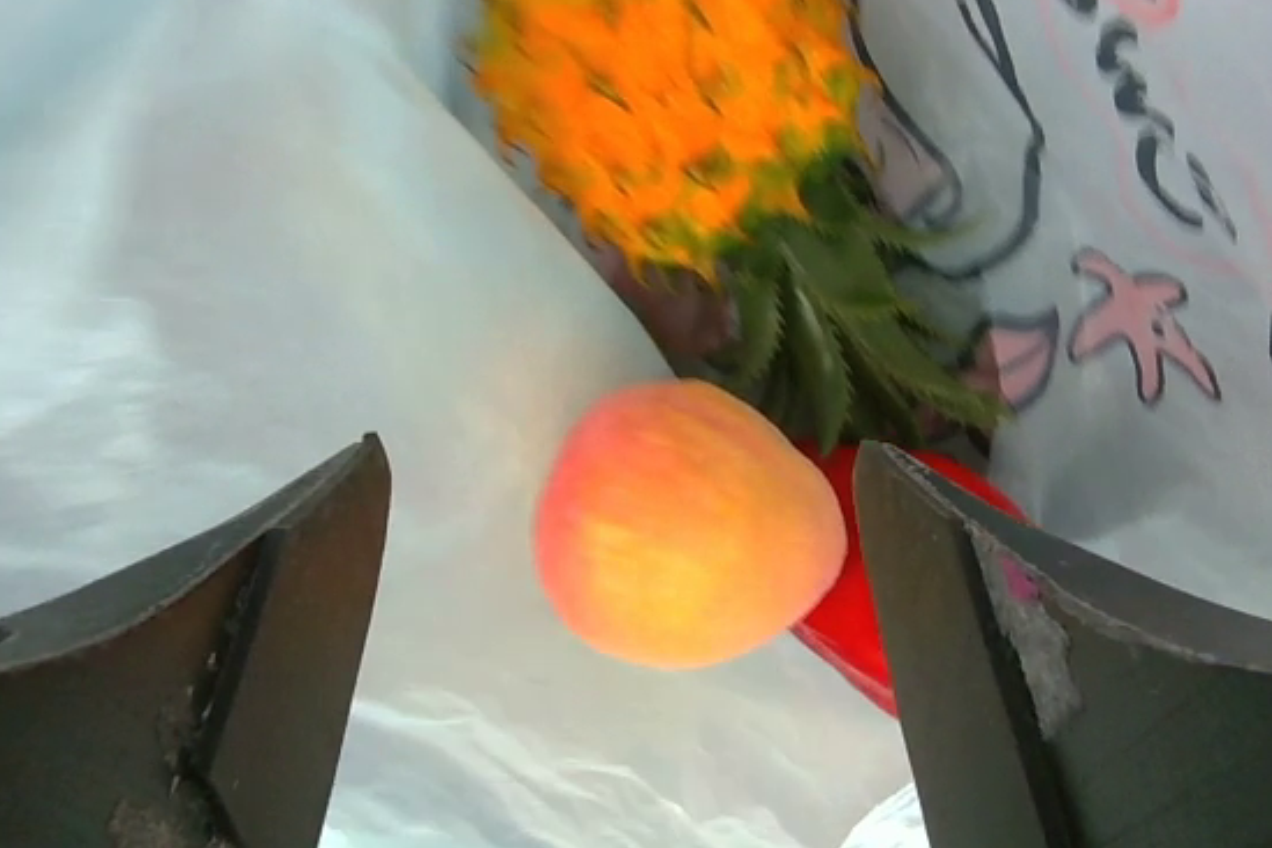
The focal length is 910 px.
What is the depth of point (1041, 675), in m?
0.084
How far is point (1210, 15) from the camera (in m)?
0.157
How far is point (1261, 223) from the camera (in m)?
0.189
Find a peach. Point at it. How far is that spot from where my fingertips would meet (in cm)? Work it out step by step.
Where the fingertips would meet: at (621, 467), depth ≈ 14.9 cm
Peach: at (691, 536), depth ≈ 21.2 cm
Ahead = object depth - fingertip depth = 21.2 - 14.9 = 6.3 cm
Right of the fingertips ≈ 1.6 cm
Down from the fingertips ≈ 2.5 cm
Distance = √(ahead² + right² + down²) = √(6.3² + 1.6² + 2.5²) = 7.0 cm
